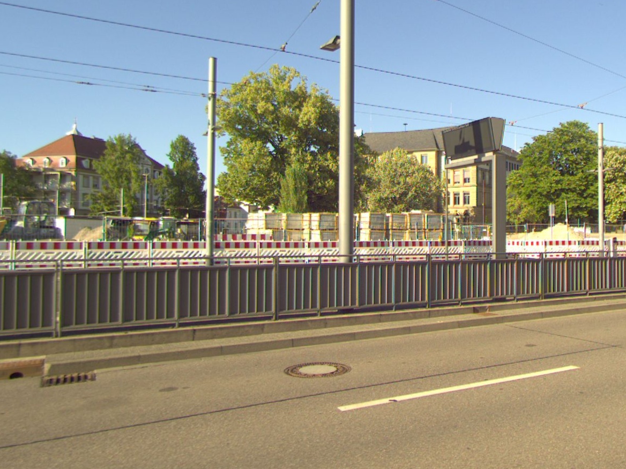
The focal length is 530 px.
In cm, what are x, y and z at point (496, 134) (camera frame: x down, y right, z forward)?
(-195, 372, 1027)

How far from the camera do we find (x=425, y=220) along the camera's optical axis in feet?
88.9

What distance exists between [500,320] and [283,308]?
3.88 metres

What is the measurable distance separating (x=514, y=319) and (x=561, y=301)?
6.48 ft

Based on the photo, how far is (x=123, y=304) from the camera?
295 inches

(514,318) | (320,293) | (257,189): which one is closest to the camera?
(320,293)

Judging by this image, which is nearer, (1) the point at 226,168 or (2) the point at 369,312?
(2) the point at 369,312

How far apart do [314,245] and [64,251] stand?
390 inches

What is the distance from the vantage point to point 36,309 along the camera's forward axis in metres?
7.17

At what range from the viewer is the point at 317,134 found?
209 feet

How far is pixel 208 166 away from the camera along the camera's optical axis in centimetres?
1842

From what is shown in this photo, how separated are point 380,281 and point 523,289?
333 centimetres

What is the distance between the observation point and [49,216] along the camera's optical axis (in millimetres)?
27809

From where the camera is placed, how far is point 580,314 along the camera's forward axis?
966 centimetres

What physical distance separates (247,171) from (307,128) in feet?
27.4

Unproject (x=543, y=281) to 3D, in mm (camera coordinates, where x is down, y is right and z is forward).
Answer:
(968, 4813, 10542)

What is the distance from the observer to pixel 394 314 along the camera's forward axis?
29.4 ft

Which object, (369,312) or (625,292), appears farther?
(625,292)

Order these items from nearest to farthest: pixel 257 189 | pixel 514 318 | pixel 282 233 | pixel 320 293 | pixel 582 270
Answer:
pixel 320 293 < pixel 514 318 < pixel 582 270 < pixel 282 233 < pixel 257 189

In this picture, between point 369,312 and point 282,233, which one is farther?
point 282,233

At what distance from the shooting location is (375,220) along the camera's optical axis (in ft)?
86.6

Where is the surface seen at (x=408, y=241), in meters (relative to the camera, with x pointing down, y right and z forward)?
(0.34, 4.72, 25.72)

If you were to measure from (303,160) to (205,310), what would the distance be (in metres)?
54.1
